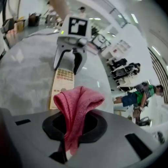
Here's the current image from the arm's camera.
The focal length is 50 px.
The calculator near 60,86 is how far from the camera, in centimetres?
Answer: The depth is 14.7 centimetres.
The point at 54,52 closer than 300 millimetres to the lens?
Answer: Yes.
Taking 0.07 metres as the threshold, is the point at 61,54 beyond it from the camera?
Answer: Yes.
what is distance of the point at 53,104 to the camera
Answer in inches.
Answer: About 4.6 inches from the camera.
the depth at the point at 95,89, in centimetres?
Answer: Close to 27.0 centimetres.
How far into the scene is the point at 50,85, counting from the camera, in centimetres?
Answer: It's 14.3 centimetres away.
